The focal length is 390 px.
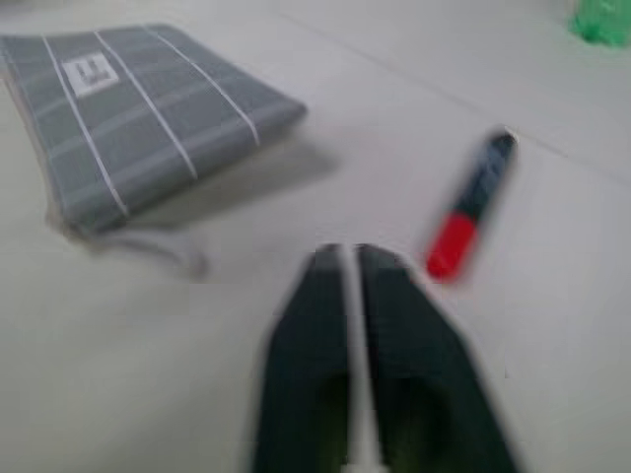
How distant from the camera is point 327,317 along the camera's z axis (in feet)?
0.223

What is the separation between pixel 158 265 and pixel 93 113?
0.097 meters

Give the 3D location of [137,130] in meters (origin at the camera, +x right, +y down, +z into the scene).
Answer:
(-0.084, -0.050, 0.186)

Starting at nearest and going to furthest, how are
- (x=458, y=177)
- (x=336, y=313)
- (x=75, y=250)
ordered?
(x=336, y=313), (x=75, y=250), (x=458, y=177)

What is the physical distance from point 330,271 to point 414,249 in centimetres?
10.9

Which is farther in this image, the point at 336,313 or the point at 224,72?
the point at 224,72

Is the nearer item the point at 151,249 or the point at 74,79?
the point at 151,249

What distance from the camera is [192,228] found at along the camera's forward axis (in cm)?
17.5

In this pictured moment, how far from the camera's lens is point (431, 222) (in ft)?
0.635

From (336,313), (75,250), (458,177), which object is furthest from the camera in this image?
(458,177)

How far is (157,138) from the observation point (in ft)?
0.596

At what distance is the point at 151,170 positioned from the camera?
0.169 m

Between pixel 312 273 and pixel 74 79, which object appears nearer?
pixel 312 273

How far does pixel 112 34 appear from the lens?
0.889 ft

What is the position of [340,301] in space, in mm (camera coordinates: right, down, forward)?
(5, 12, 72)

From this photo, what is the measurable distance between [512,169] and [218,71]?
0.609 feet

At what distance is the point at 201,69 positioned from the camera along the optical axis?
233 millimetres

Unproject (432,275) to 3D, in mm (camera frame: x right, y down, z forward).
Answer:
(52, 17, 169)

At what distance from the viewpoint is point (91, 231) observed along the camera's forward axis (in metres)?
0.161

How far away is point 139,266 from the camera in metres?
0.157

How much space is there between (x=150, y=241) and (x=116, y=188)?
0.085ft

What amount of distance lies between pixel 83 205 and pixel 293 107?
0.113 m
